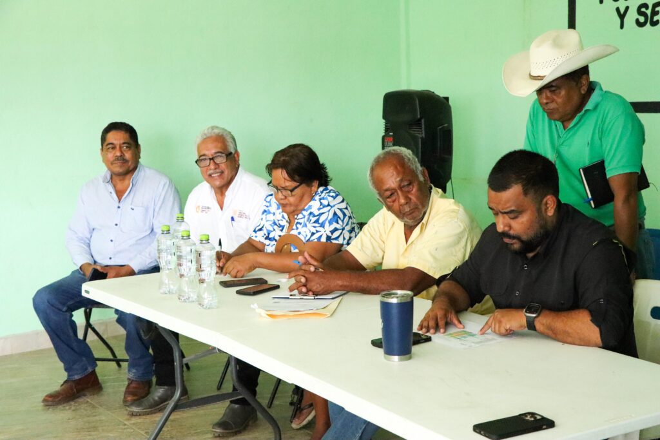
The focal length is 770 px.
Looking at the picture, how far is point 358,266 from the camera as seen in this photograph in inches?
134

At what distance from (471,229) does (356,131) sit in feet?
10.6

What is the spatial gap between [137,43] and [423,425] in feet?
14.2

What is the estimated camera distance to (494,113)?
5.43 m

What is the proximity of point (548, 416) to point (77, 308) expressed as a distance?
3.32 metres

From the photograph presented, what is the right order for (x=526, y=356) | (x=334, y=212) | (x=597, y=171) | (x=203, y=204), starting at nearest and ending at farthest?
(x=526, y=356)
(x=597, y=171)
(x=334, y=212)
(x=203, y=204)

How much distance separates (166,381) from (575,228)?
2.46 m

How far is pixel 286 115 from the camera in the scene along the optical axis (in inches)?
232

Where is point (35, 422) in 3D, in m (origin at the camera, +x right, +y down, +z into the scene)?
(-1.46, 1.01, 3.83)

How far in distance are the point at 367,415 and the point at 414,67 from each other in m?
4.85

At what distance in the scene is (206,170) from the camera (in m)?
4.25

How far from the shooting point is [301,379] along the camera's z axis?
1949mm

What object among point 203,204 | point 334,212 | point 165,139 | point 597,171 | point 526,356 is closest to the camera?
point 526,356

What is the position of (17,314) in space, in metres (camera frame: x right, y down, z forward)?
(-2.07, 0.62, 5.10)

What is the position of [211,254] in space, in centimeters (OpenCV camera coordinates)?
(-45, 13, 291)

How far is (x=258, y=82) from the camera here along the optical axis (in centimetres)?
575

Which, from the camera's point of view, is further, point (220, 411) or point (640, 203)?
point (220, 411)

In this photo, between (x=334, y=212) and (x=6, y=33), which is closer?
(x=334, y=212)

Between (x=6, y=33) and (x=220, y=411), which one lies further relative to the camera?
(x=6, y=33)

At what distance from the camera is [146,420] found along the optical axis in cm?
381

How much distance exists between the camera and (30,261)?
16.8ft

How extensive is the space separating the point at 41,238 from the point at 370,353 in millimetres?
3672

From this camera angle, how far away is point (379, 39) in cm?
625
